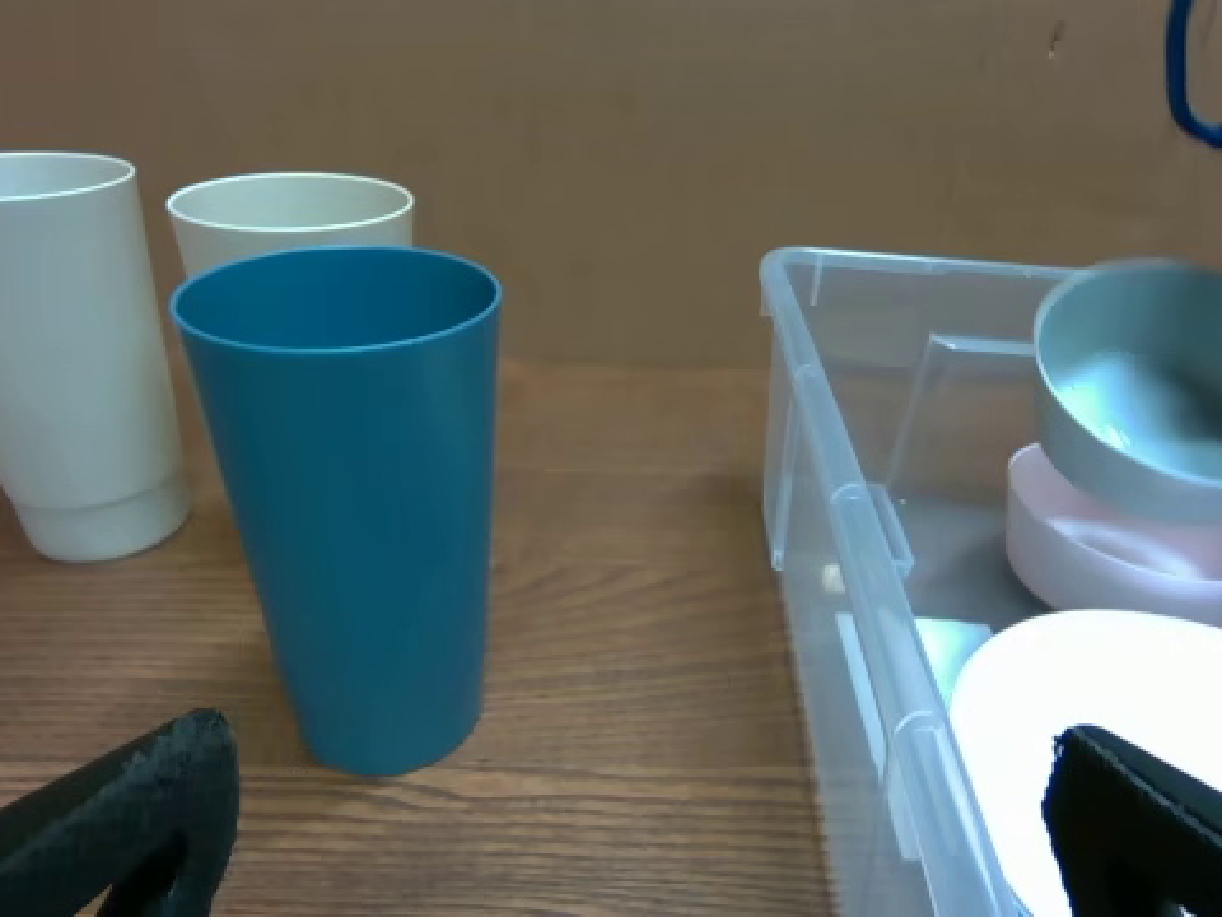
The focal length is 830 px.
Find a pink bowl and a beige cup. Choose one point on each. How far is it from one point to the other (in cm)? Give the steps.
Pink bowl: at (1095, 559), depth ≈ 34.8 cm
Beige cup: at (235, 205), depth ≈ 33.1 cm
Difference across the image ≈ 38.4 cm
Depth difference = 34.8 - 33.1 = 1.7 cm
Distance = sqrt(difference across the image^2 + depth difference^2) = sqrt(38.4^2 + 1.7^2) = 38.4 cm
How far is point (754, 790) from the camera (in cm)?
29.7
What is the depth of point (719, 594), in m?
0.39
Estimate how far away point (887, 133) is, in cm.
54.8
